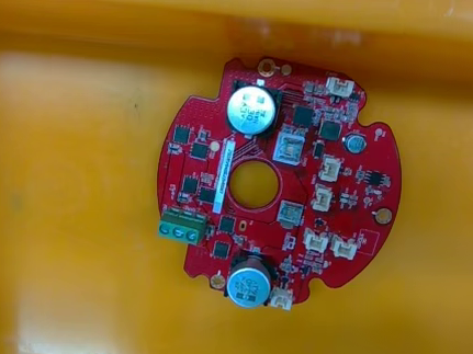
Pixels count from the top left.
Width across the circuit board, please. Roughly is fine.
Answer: about 0.09 m
